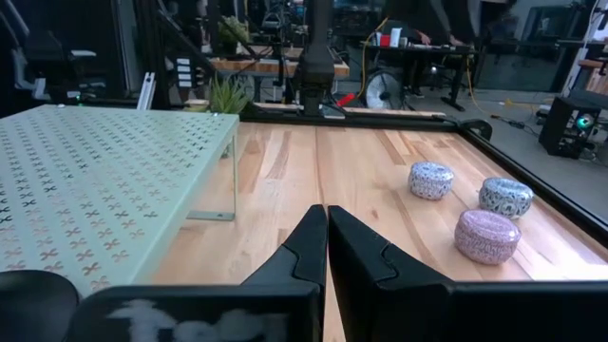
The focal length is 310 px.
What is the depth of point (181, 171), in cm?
21.5
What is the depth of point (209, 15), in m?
1.743
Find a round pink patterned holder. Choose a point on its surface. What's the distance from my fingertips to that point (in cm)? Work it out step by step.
Where the fingertips would meet: pixel (332, 221), depth ≈ 10.9 cm
Round pink patterned holder: pixel (486, 234), depth ≈ 32.8 cm
Forward = object depth - fingertip depth = 32.8 - 10.9 = 21.9 cm
Right of the fingertips ≈ 18.7 cm
Down from the fingertips ≈ 5.1 cm
Distance = √(forward² + right² + down²) = √(21.9² + 18.7² + 5.1²) = 29.2 cm
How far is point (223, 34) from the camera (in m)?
1.833
